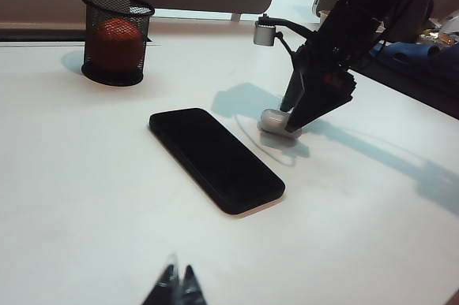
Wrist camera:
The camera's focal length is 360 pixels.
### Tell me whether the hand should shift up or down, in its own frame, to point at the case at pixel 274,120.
In the end effector's frame, pointing straight at the case at pixel 274,120 requires the gripper to move down.

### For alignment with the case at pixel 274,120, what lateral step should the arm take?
Taken left-right from the claw, the case at pixel 274,120 is located 8.4 cm to the right.

